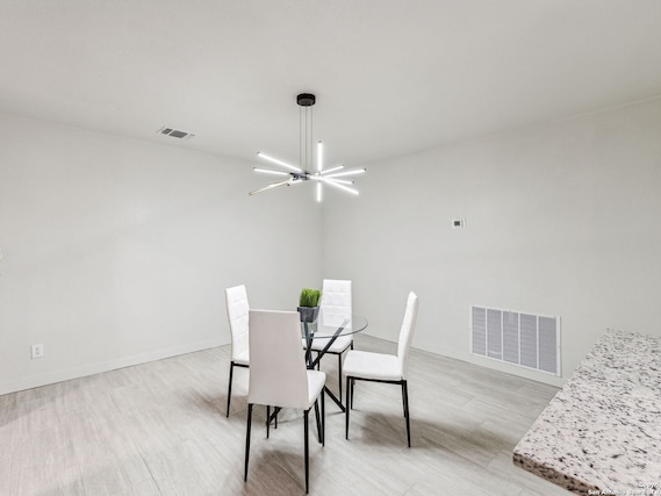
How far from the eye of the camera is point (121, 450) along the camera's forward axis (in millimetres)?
2107

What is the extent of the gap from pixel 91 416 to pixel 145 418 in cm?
45

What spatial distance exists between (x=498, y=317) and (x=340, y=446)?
7.68ft

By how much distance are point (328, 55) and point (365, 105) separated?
2.68 feet

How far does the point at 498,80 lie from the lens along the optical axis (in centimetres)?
242

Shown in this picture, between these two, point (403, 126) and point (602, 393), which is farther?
point (403, 126)

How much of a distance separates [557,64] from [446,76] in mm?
683

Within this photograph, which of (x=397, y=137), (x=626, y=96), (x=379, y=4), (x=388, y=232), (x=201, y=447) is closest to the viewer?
(x=379, y=4)

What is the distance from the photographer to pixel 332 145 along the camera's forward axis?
3.92m

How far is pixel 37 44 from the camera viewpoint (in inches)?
73.1

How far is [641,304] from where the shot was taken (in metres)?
2.85

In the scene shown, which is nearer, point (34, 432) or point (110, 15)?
point (110, 15)

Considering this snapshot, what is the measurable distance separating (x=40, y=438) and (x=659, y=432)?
3280mm

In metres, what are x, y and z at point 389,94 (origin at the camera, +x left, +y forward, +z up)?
(-0.46, 2.61, 1.21)

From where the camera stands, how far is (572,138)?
3.16 meters

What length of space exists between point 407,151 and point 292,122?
1.75 meters

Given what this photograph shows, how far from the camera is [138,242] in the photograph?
361cm

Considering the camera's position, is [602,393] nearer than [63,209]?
Yes

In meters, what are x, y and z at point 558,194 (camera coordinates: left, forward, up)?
(-2.17, 3.23, 0.51)

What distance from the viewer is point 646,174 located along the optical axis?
2.82 meters

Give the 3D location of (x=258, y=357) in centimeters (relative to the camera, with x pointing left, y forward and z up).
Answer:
(42, 188, -63)

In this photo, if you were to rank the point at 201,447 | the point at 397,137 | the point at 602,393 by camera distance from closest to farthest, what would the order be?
the point at 602,393
the point at 201,447
the point at 397,137

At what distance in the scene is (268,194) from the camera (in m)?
4.83
